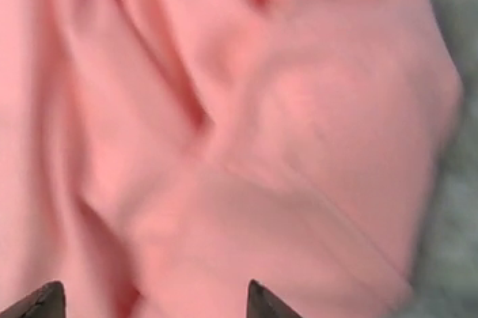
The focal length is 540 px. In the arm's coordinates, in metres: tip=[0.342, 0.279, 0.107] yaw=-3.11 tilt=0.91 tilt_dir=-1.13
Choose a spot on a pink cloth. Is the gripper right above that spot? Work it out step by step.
Pink cloth: pixel (178, 105)
Spot straight below the gripper: (238, 269)
Error right in the image: about -0.019 m
Error up in the image: about 0.062 m
Image right, in the arm's axes = (cos(yaw), sin(yaw)) = (cos(-3.11), sin(-3.11)) = (-1.000, -0.032)
Image up, in the arm's axes = (-sin(yaw), cos(yaw)) = (0.032, -1.000)
Move = error right * image right + error up * image up = -0.019 * (-1.000, -0.032) + 0.062 * (0.032, -1.000) = (0.021, -0.061) m
Goal = tip + move = (0.342, 0.279) + (0.021, -0.061) = (0.363, 0.218) m
Distance to move = sqrt(0.021^2 + (-0.061)^2) = 0.065 m
Lined up (within 0.02 m)? 0.065 >= 0.02, so no
